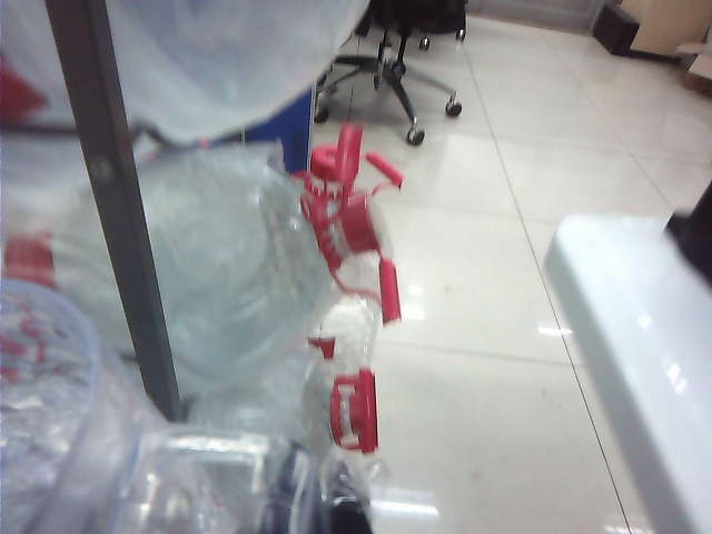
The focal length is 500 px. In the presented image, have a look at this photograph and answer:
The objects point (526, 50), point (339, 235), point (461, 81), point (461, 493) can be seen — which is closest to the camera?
point (339, 235)

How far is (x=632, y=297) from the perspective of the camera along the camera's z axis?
22.8 centimetres

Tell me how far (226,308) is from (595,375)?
0.313 m

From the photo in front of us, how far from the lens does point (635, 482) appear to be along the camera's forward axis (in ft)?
0.615

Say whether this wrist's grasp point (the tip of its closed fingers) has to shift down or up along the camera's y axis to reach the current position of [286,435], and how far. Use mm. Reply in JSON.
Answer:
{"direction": "down", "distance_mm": 172}

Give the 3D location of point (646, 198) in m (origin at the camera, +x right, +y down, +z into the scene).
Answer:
(0.982, -0.245, 1.774)

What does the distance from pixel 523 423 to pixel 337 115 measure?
135.6 centimetres

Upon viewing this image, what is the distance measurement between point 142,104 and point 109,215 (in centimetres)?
7.0

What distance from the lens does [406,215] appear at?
1.519 metres

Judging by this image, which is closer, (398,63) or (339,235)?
(339,235)

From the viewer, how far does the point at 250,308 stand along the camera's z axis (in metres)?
0.451

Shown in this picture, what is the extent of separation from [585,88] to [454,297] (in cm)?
178.6

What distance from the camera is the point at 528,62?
2.691 m

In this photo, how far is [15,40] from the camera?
0.273m

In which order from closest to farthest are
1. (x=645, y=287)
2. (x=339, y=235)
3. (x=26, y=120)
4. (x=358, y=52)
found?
1. (x=645, y=287)
2. (x=26, y=120)
3. (x=339, y=235)
4. (x=358, y=52)

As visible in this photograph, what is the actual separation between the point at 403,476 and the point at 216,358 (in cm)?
57.9

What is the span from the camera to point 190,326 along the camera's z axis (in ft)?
1.439

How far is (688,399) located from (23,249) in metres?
0.512

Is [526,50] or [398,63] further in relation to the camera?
[526,50]

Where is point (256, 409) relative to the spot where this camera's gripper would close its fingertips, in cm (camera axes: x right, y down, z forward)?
(-13.1, 14.4, 55.5)

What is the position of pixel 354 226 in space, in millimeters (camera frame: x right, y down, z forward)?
(-11, -40, 482)

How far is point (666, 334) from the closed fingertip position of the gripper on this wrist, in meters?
0.180

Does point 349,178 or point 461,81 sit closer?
point 349,178

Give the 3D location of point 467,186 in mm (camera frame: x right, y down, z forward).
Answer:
(342, -275, 1689)

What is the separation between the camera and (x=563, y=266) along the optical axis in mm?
255

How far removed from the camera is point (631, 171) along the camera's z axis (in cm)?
191.7

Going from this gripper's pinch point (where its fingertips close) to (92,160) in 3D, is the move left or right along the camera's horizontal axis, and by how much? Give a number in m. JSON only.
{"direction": "left", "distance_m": 0.140}
